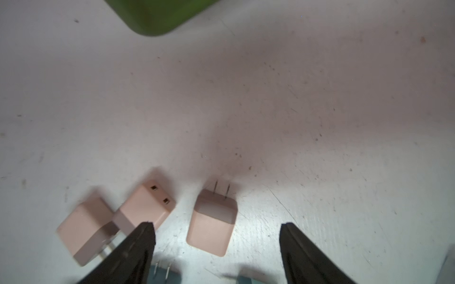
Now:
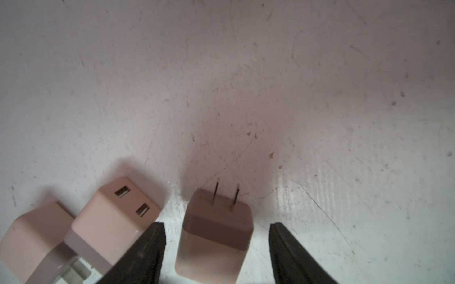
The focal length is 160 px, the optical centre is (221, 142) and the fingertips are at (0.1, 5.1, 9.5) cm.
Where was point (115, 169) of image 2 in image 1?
[147, 175]
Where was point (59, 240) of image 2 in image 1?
[106, 221]
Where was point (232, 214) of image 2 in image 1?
[224, 202]
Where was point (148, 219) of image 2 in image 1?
[170, 207]
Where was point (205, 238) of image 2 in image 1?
[208, 213]
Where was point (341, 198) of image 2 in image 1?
[293, 196]
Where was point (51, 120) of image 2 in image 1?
[105, 140]
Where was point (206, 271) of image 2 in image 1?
[207, 240]
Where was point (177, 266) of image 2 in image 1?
[188, 237]
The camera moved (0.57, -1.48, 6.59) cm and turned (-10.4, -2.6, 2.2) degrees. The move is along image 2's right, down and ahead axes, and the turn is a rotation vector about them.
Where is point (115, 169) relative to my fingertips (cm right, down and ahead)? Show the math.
Same point in image 1: (147, 175)
Lens distortion: small
Without the rotation = (147, 175) rotated by (10.4, 2.6, -2.2) degrees = (158, 148)
Shift in x = 158 - 115 = 43 px
Pixels from centre = 158 - 221 = -63 px
Depth = (focal length · move right - pixels from centre · move ahead) / shift = (160 · 0.57 - (-63) · 6.59) / 43 = (91.2 - (-415.17)) / 43 = 506.37 / 43 = 11.8 cm
Right of the camera = (x - centre x) · depth / focal length = (115 - 221) · 11.8 / 160 = -7.8 cm
Down from the camera = (y - centre y) · depth / focal length = (169 - 142) · 11.8 / 160 = 2.0 cm
Offset = (right, down, depth) - fingertips = (-7.8, 2.0, 11.8) - (0.1, 5.1, 9.5) = (-7.9, -3.1, 2.3) cm
Would the fingertips close on that exact spot? no
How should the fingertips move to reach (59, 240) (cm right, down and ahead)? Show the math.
Same point in image 1: (106, 221)
Lens distortion: small
Without the rotation = (106, 221) rotated by (10.4, 2.6, -2.2) degrees = (126, 190)
Shift in x = 126 - 59 = 67 px
Pixels from centre = 126 - 221 = -95 px
Depth = (focal length · move right - pixels from centre · move ahead) / shift = (160 · 0.57 - (-95) · 6.59) / 67 = (91.2 - (-626.05)) / 67 = 717.25 / 67 = 10.7 cm
Right of the camera ≈ -10.9 cm
Down from the camera ≈ 6.2 cm
Offset = (right, down, depth) - fingertips = (-10.9, 6.2, 10.7) - (0.1, 5.1, 9.5) = (-11.0, 1.1, 1.2) cm
Would the fingertips close on that exact spot? no
